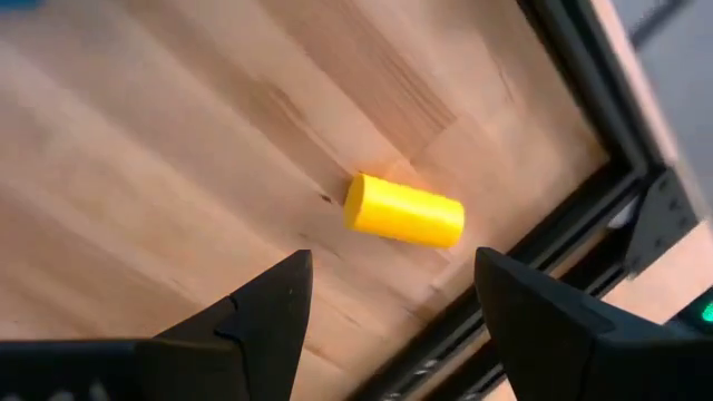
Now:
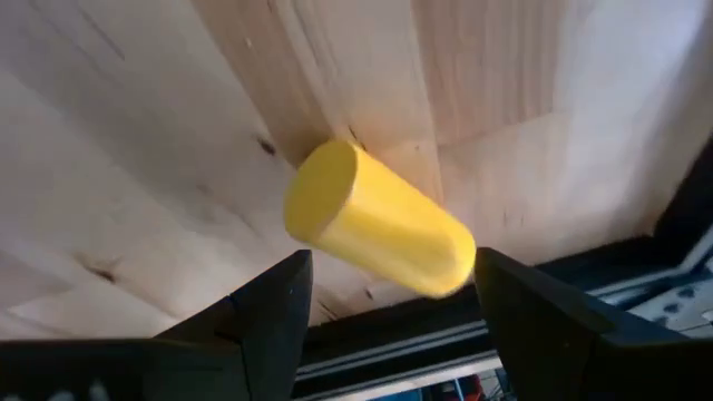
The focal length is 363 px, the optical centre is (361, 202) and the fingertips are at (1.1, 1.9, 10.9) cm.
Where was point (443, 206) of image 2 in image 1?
[437, 194]
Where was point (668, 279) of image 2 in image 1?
[639, 180]
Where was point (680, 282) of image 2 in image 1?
[651, 179]
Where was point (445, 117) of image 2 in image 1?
[401, 144]
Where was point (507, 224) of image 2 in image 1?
[491, 192]
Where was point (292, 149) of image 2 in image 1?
[338, 194]
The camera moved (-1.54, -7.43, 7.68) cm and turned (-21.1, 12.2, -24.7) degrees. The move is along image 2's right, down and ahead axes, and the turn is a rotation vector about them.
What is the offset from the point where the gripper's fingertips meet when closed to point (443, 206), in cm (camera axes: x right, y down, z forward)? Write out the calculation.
In image 1: (437, 194)
Lens distortion: small
Without the rotation = (437, 194) rotated by (21.1, -12.2, 24.7) degrees = (388, 77)
Disparity in y = 77 − 206 = -129 px
Pixels from centre = 77 − 202 = -125 px
Depth = (focal length × move down − pixels from centre × move ahead) / disparity = (363 × (-7.43) − (-125) × 7.68) / (-129) = (-2697.09 − (-960)) / (-129) = -1737.09 / (-129) = 13.5 cm
Right of the camera = (x − centre x) × depth / focal length = (443 − 361) × 13.5 / 363 = 3.0 cm
Down from the camera = (y − centre y) × depth / focal length = (206 − 202) × 13.5 / 363 = 0.1 cm
Offset = (right, down, depth) − fingertips = (3.0, 0.1, 13.5) − (1.1, 1.9, 10.9) = (1.9, -1.8, 2.6) cm
Between the fingers? no
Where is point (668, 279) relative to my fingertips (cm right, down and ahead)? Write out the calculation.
In image 1: (639, 180)
Lens distortion: small
Without the rotation = (639, 180) rotated by (21.1, -12.2, 24.7) degrees = (553, 149)
Disparity in y = 149 − 279 = -130 px
Pixels from centre = 149 − 202 = -53 px
Depth = (focal length × move down − pixels from centre × move ahead) / disparity = (363 × (-7.43) − (-53) × 7.68) / (-130) = (-2697.09 − (-407.04)) / (-130) = -2290.05 / (-130) = 17.6 cm
Right of the camera ≈ 15.1 cm
Down from the camera ≈ 3.8 cm
Offset = (right, down, depth) − fingertips = (15.1, 3.8, 17.6) − (1.1, 1.9, 10.9) = (14.0, 1.9, 6.7) cm
Between the fingers? no
